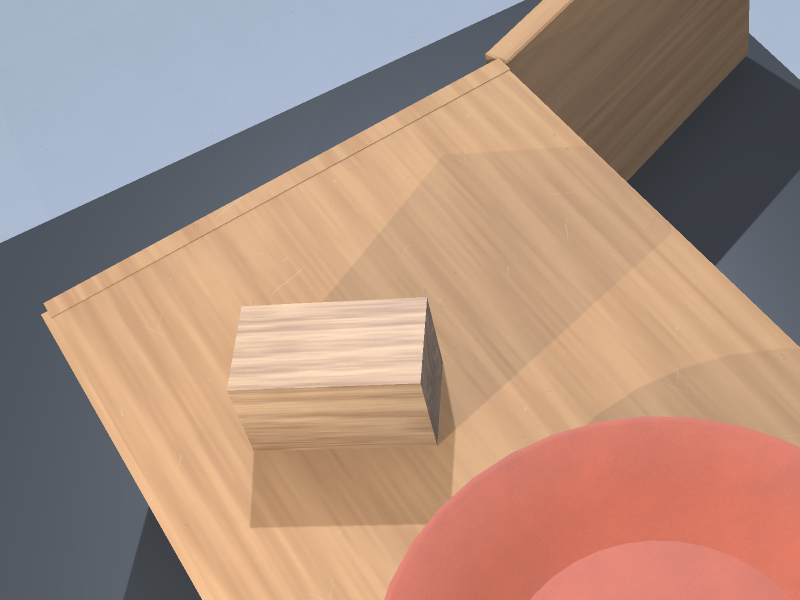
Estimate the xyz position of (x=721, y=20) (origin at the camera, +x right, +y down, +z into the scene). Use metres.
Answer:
(0.195, -0.170, 0.892)

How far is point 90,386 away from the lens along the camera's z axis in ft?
2.113

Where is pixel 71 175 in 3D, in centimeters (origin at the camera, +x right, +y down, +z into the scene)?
(-49.6, -18.8, 221.6)

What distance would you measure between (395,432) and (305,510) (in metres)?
0.047

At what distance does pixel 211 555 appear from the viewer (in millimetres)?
580

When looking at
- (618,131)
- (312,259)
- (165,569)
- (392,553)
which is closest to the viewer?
(392,553)

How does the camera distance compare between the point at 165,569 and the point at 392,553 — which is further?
the point at 165,569

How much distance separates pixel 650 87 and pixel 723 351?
299mm

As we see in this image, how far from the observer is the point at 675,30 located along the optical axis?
0.852m

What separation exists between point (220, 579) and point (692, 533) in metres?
0.182

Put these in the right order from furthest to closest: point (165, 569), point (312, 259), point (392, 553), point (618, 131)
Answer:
point (618, 131) > point (165, 569) > point (312, 259) > point (392, 553)

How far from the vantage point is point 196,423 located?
2.040ft

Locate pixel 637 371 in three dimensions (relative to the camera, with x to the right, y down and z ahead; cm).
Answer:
(9.7, 2.9, 60.1)

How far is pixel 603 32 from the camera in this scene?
79.0cm

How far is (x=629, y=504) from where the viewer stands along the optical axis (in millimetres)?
552

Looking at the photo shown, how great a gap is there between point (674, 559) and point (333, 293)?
19.9 centimetres

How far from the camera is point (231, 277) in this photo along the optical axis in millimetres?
670

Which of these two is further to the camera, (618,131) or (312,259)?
(618,131)

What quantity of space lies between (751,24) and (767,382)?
1.689 meters

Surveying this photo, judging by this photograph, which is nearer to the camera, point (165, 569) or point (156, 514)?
point (156, 514)

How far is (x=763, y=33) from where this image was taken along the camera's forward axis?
2.158 meters

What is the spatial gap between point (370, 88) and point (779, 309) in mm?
322

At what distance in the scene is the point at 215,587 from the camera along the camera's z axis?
1.872ft
